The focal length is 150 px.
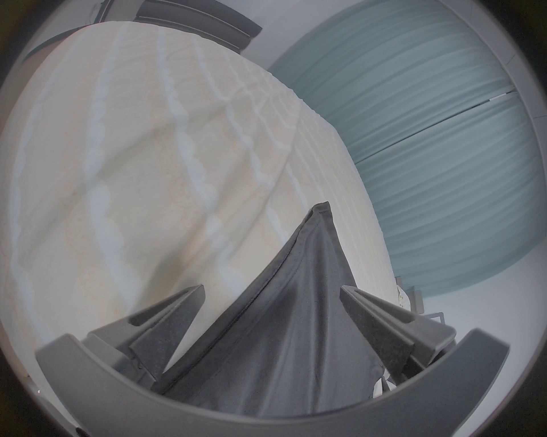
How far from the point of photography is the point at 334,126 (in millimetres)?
1167

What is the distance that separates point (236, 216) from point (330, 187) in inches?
11.13

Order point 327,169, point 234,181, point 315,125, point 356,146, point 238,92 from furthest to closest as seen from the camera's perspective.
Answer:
1. point 356,146
2. point 315,125
3. point 327,169
4. point 238,92
5. point 234,181

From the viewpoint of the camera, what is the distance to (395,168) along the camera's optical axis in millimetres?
976

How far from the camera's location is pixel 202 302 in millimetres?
87

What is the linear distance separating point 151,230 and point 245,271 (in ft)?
0.259

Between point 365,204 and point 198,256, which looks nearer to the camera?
point 198,256

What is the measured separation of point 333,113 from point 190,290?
1589mm

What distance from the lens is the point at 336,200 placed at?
0.341 m

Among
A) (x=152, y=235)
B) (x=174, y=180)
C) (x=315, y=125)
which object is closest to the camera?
(x=152, y=235)

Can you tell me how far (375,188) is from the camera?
3.741 ft

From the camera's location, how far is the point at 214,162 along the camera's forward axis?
5.12 inches

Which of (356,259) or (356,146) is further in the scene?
(356,146)

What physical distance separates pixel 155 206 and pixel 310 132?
1.475ft

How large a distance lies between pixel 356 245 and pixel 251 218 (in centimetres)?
33.5

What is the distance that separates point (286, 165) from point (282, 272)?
15.4 cm

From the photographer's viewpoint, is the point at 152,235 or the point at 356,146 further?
the point at 356,146

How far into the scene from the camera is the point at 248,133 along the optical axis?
0.589 feet

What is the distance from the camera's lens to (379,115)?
2.949ft

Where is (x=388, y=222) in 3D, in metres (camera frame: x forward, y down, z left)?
(1.168, 0.037, -1.086)

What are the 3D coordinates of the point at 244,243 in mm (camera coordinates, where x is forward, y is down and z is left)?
(128, 22, 25)

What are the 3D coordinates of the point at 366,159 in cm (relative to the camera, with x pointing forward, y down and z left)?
(109.6, -51.5, -81.2)

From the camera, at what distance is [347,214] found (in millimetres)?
374
